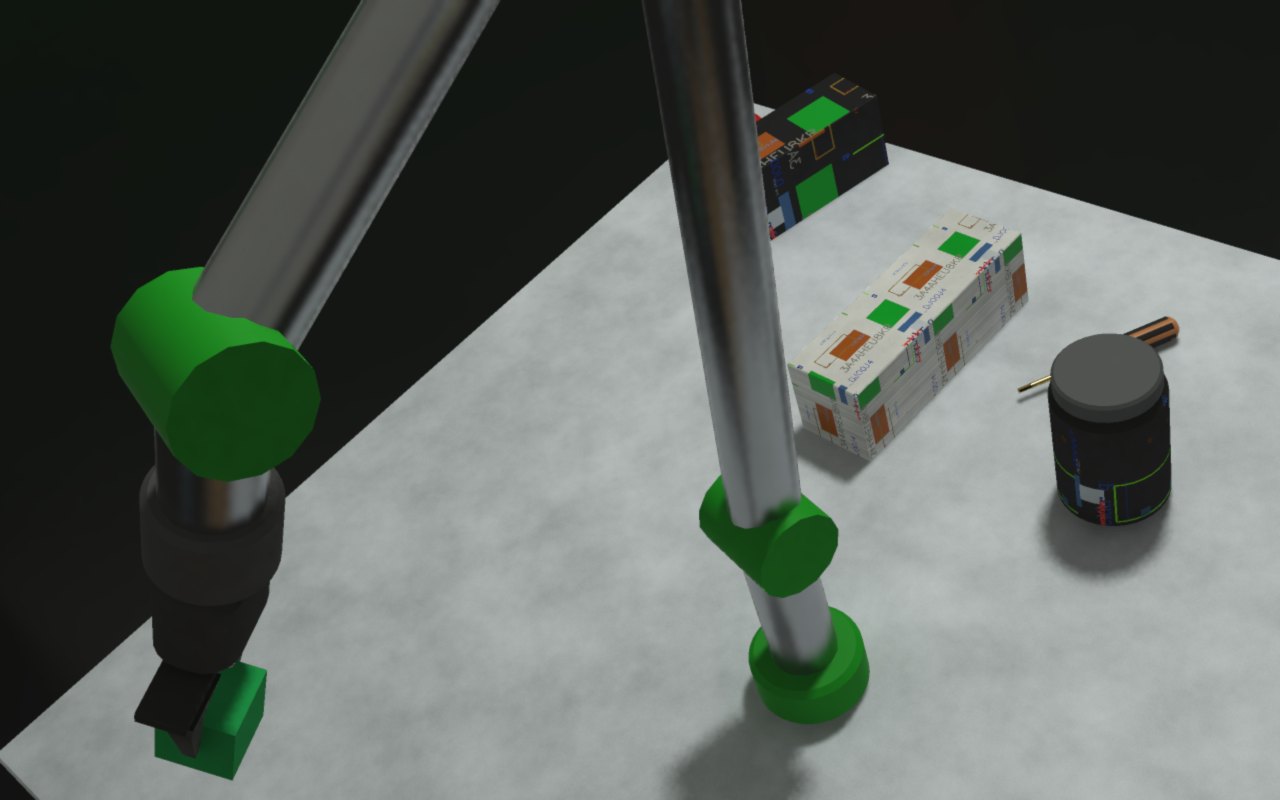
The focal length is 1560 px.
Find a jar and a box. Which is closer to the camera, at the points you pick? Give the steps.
Jar: at (1110, 429), depth ≈ 96.9 cm
Box: at (818, 149), depth ≈ 131.4 cm
Depths: 96.9 < 131.4
Closer: jar
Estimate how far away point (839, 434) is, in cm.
113.8
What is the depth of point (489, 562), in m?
1.158
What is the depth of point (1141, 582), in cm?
100.2
